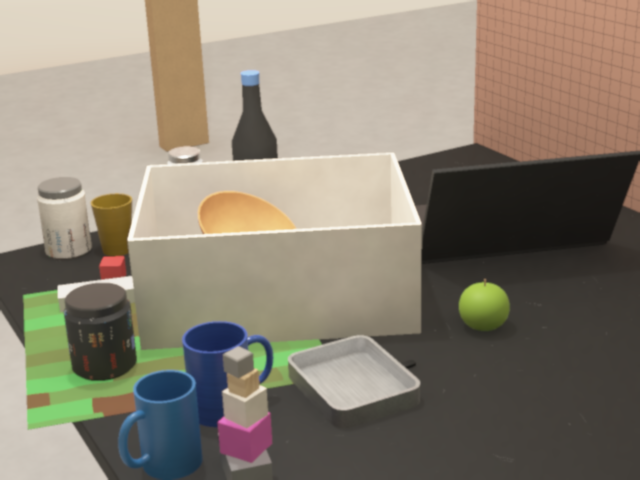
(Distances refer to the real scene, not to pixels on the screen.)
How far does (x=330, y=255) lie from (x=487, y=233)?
0.352 meters

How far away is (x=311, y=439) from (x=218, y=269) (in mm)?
294

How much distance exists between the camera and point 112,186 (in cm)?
408.3

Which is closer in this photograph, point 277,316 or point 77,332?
point 77,332

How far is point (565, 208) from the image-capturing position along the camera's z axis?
1672 mm

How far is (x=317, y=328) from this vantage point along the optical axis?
4.888 feet

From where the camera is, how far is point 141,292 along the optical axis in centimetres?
145.0

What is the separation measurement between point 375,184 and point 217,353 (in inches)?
22.00

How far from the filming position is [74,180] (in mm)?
1772

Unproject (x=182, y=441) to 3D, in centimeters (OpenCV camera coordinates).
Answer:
(-15.7, 23.0, 119.4)

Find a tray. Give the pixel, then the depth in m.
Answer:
[353, 381], 1.384 m

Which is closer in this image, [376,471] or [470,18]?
[376,471]

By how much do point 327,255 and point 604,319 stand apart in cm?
42.1

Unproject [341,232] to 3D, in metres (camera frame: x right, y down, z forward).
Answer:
(0.029, -0.010, 1.432)

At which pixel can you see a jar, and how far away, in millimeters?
(64, 218), 1744 millimeters

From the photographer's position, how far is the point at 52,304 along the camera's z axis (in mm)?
1627

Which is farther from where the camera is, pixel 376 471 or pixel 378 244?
pixel 378 244

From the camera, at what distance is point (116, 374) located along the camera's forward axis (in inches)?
55.48

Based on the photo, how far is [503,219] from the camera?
166.6 cm
